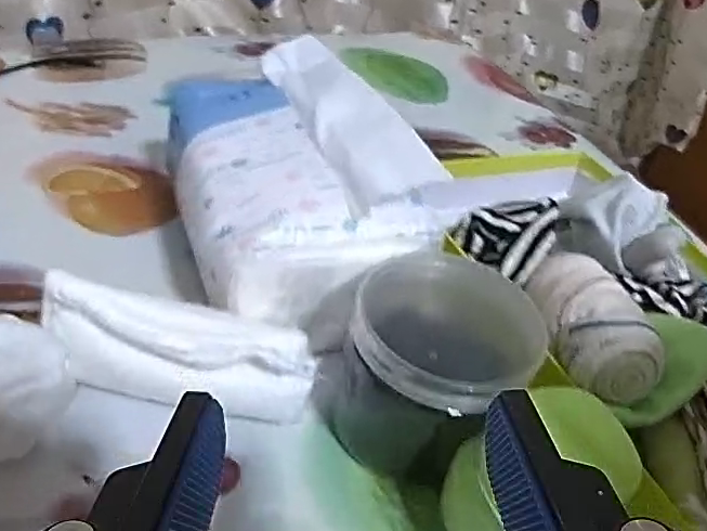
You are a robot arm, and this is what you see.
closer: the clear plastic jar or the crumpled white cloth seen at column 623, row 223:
clear plastic jar
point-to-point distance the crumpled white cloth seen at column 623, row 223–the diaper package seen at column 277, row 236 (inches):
7.0
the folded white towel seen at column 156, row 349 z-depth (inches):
8.8
